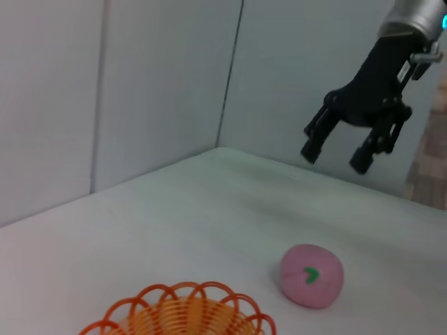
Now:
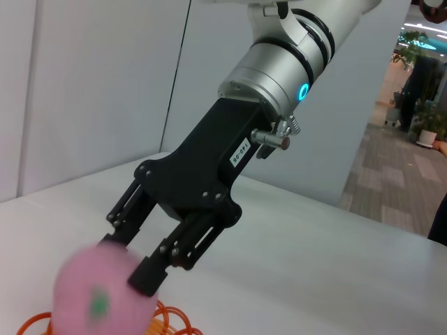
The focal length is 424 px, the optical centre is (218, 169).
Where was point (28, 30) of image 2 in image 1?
[96, 36]
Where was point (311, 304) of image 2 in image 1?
[377, 293]
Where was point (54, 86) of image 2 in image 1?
[119, 88]
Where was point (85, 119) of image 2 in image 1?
[148, 117]
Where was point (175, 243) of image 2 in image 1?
moved
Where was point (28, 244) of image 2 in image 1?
[105, 235]
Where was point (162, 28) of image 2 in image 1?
[216, 25]
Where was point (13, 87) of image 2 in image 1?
[85, 90]
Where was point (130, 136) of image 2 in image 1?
[189, 132]
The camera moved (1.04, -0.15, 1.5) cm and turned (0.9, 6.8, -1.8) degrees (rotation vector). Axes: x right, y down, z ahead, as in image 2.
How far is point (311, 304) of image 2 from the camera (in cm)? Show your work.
Match in image 1: (377, 293)
Lens distortion: small
With the camera's turn undone = (377, 293) rotated by (-0.9, -6.8, 1.8) degrees = (319, 300)
Parallax in x = 319 - 311 = 8 px, too small to triangulate
Depth by eye ≈ 46.5 cm
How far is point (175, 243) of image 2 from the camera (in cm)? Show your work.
Match in image 1: it moved, so can't triangulate
Depth by eye ≈ 24.4 cm
